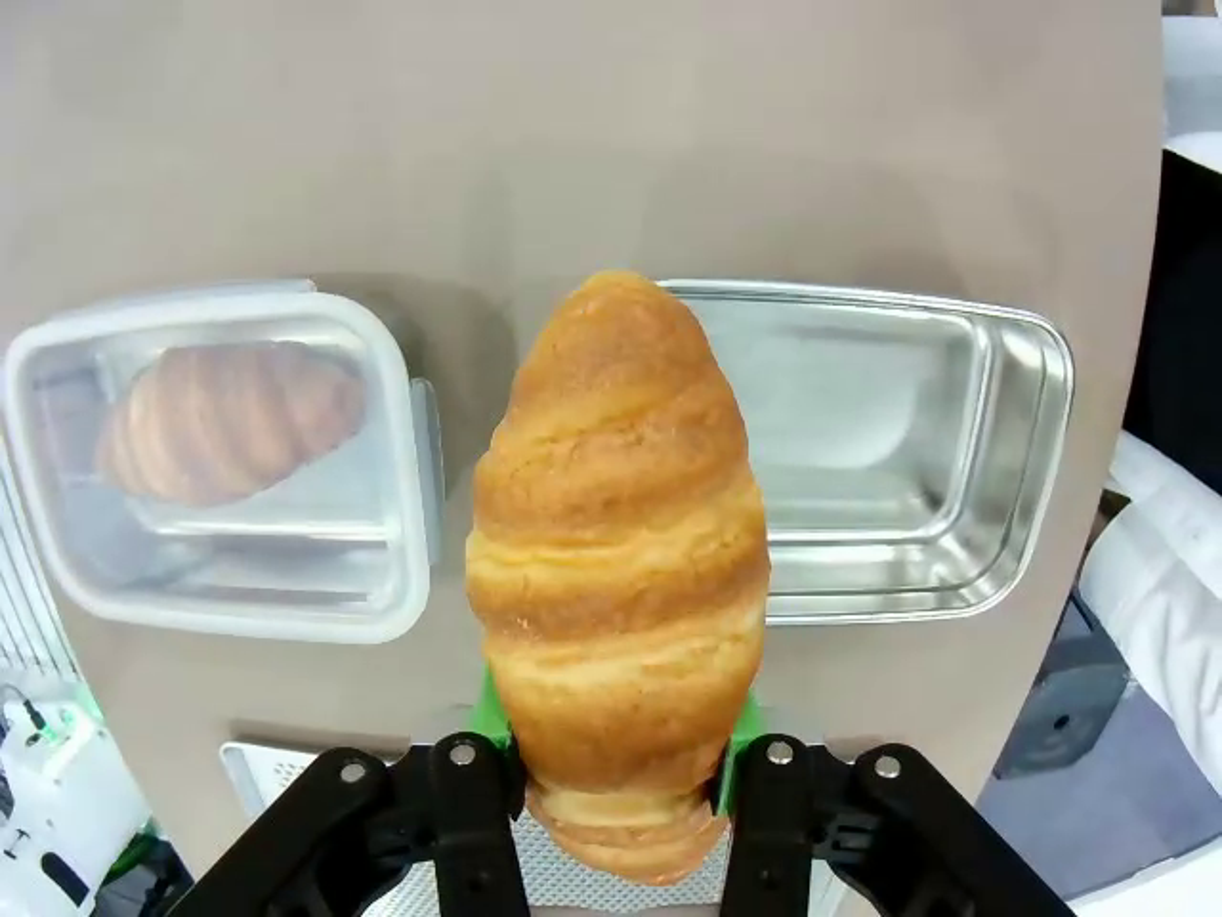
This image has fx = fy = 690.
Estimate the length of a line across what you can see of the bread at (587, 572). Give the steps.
Physical span ≈ 5.0 cm
Endpoints: (467, 560), (767, 591)
Span in pixels = √((767 − 467)² + (591 − 560)²) = 302 px
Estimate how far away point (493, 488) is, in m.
0.111
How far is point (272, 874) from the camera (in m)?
0.073
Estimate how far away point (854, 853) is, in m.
0.094
